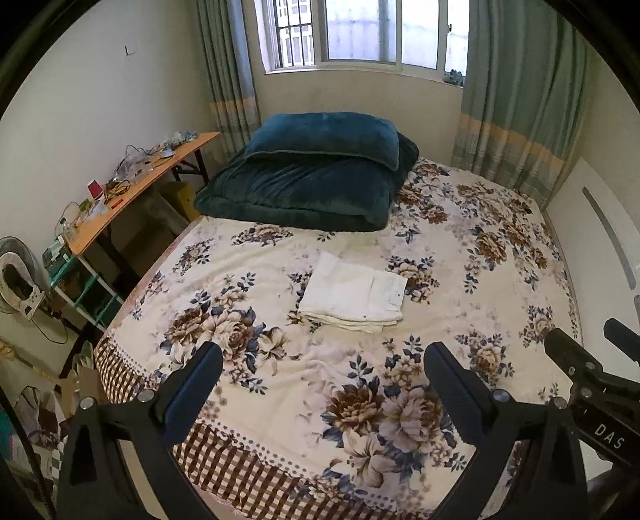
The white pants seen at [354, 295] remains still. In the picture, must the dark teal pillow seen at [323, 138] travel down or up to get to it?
down
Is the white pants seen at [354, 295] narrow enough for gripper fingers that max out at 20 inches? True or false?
true
